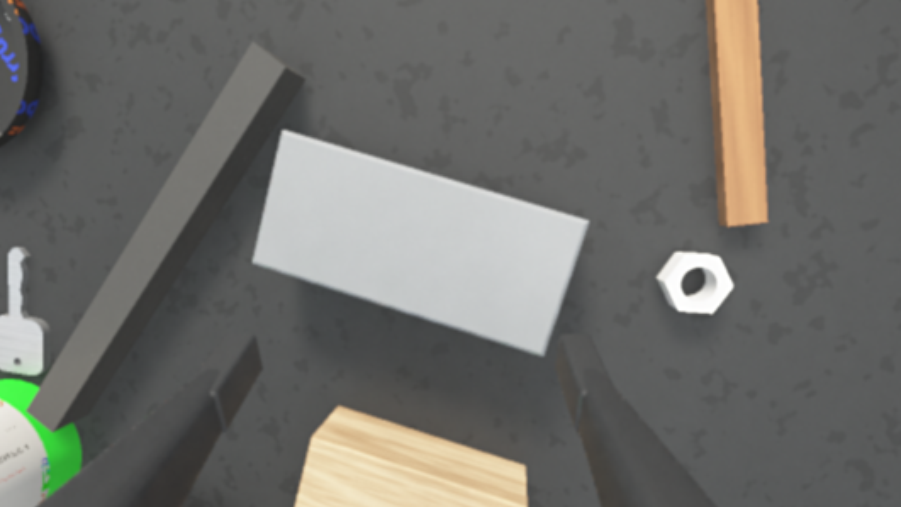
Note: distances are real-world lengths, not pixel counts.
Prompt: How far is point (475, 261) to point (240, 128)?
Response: 9.8 centimetres

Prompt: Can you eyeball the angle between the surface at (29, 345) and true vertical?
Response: 90°

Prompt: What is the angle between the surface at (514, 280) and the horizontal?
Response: 0°

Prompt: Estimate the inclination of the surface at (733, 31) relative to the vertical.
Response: 90°

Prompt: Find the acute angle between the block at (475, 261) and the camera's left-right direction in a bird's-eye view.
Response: 16°

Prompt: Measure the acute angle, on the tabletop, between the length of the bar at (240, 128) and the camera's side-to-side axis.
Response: 53°

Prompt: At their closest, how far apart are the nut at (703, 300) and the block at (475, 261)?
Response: 3.5 centimetres

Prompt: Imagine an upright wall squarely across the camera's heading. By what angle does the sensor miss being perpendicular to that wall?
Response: 10°

